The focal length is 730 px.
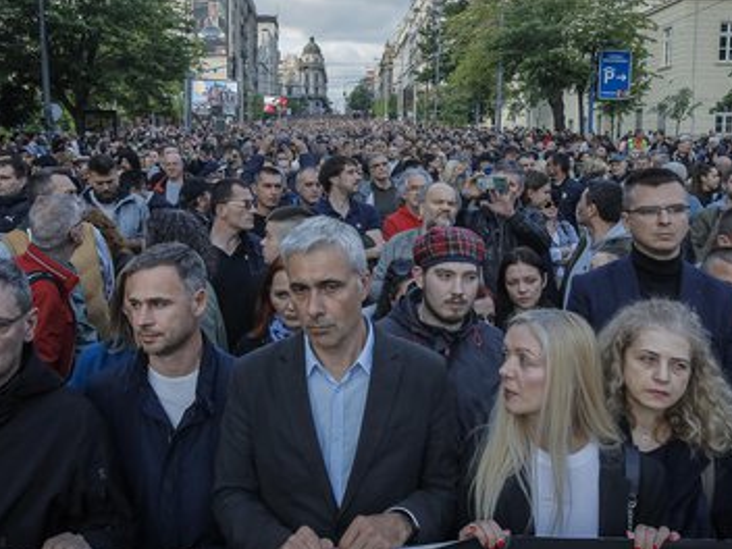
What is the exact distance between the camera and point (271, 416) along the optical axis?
97.8 inches

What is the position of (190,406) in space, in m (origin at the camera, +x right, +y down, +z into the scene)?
(-0.66, 0.49, 2.74)

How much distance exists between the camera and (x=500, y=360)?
3349 millimetres

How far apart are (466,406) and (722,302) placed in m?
1.32

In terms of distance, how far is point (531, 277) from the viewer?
14.4 ft

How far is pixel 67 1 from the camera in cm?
2793

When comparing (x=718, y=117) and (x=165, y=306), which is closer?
(x=165, y=306)

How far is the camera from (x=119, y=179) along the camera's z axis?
8991mm

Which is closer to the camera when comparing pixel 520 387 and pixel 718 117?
pixel 520 387

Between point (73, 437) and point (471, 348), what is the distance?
1.69 m

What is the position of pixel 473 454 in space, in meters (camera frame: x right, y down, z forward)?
(0.38, 0.63, 2.65)

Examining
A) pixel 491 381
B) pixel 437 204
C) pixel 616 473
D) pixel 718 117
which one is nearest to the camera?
pixel 616 473

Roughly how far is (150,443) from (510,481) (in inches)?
50.4

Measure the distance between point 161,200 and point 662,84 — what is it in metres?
37.9

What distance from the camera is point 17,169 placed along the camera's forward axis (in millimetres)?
7007

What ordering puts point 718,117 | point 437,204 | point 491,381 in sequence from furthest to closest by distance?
point 718,117 → point 437,204 → point 491,381

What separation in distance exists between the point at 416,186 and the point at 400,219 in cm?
38

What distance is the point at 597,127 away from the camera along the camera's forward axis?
4420 centimetres

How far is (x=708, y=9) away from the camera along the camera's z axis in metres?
36.9

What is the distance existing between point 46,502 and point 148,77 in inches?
1256

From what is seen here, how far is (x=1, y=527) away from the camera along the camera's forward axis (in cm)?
238

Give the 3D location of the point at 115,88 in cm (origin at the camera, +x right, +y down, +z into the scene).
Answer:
(-1093, -813, 3098)
